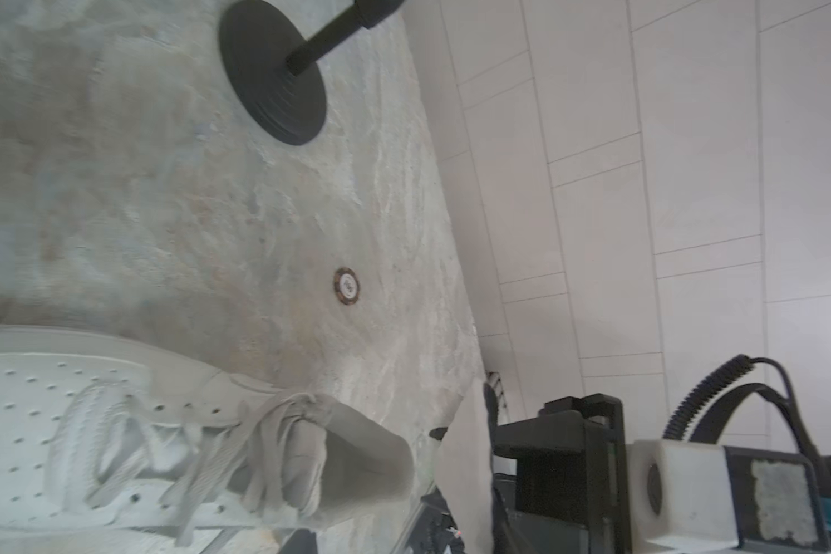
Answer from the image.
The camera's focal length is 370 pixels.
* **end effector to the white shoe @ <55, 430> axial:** 2.3 in
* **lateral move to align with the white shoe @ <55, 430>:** Left by 5.8 in
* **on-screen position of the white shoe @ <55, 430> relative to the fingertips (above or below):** Above
